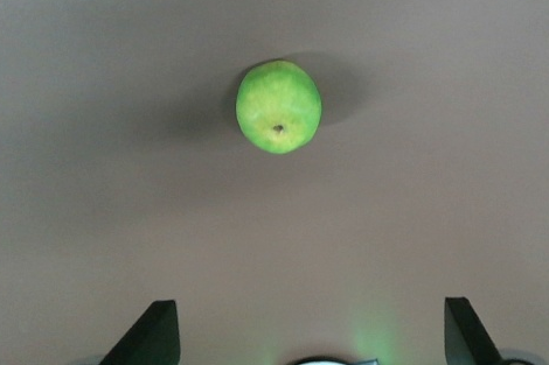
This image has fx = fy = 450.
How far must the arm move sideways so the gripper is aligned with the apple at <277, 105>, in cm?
left 4.1 cm
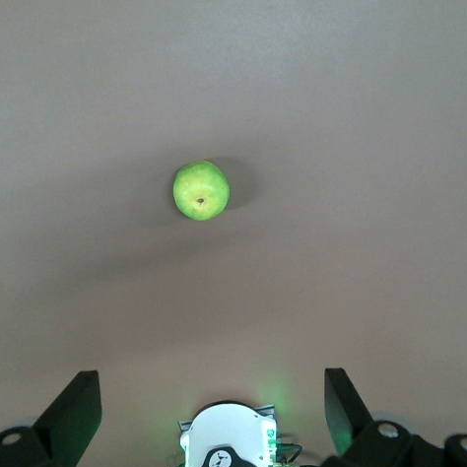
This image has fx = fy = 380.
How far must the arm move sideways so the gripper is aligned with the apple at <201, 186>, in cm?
left 3.3 cm
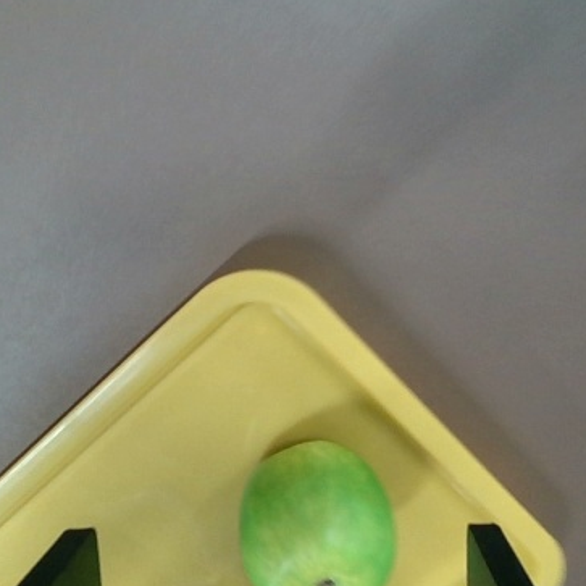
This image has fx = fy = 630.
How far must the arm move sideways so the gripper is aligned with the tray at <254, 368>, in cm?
left 2.4 cm
